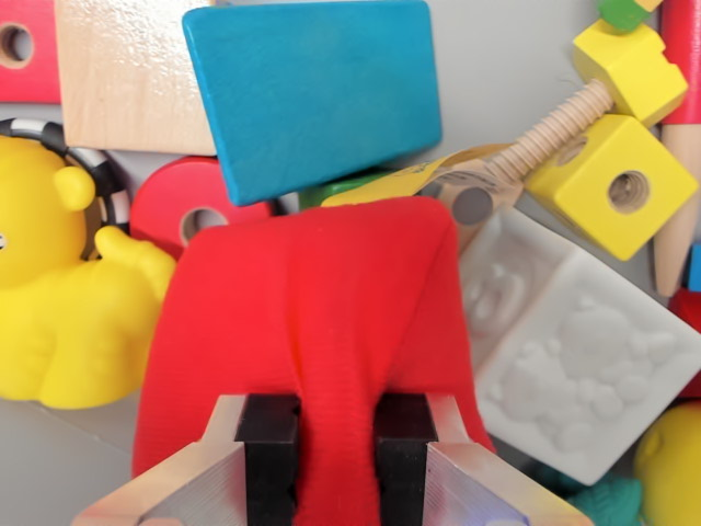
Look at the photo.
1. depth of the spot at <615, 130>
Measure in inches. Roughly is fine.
The depth is 6 inches.
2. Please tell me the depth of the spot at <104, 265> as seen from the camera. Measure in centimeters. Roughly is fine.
Its depth is about 17 centimeters.
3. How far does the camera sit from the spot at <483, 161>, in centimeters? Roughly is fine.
Somewhere near 17 centimeters.
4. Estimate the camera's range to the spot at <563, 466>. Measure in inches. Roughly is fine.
6 inches or so.
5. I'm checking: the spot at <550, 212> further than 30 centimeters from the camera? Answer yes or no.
no
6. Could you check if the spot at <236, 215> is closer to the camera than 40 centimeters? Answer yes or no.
yes
